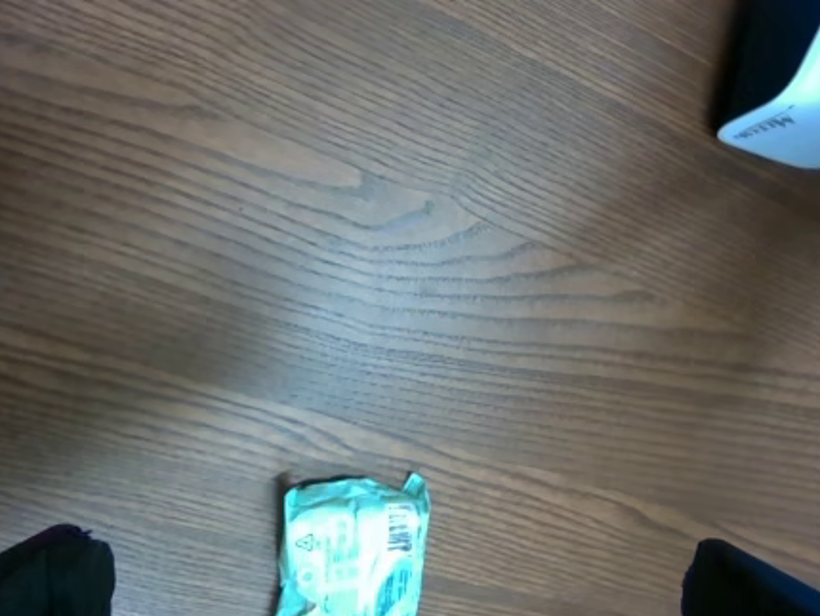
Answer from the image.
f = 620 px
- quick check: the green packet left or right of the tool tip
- Left
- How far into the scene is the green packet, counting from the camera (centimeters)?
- 30.4 centimetres
